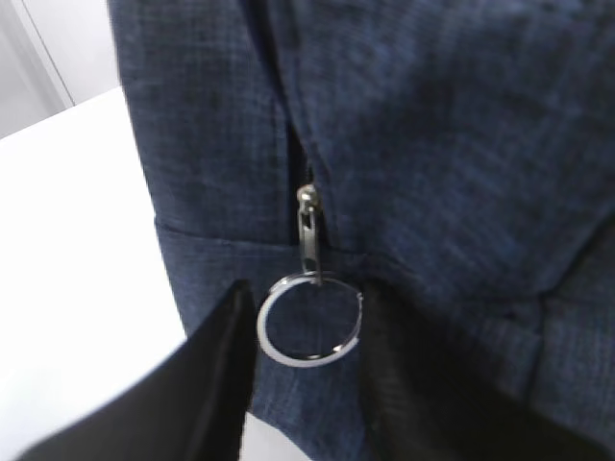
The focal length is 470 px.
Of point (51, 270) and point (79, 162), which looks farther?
point (79, 162)

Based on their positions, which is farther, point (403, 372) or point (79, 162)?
point (79, 162)

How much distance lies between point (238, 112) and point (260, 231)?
30 mm

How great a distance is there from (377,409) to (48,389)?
0.665 feet

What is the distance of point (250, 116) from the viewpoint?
10.0cm

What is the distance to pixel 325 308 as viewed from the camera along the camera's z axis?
4.69 inches

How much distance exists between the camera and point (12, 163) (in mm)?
593

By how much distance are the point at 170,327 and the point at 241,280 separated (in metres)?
0.152

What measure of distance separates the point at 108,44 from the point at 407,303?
0.841 meters

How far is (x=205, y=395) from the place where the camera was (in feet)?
0.233

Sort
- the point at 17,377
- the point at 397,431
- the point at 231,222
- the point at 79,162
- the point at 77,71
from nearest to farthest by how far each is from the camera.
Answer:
the point at 397,431
the point at 231,222
the point at 17,377
the point at 79,162
the point at 77,71

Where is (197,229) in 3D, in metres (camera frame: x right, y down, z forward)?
(-0.028, 0.004, 0.119)

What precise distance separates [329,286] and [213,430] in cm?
5.2

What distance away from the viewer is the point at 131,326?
0.261 metres

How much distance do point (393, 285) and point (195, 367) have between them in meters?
0.048

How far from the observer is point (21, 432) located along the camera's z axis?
0.695 feet

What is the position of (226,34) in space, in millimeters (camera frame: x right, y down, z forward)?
(-16, -35, 94)

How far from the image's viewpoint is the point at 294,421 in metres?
0.140

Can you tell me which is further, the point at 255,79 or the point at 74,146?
the point at 74,146

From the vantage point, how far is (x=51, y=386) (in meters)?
0.233

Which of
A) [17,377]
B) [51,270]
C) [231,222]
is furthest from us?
[51,270]

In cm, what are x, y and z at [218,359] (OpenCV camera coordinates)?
(-1.6, 2.5, 8.1)

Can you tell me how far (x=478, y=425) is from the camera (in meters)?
0.063
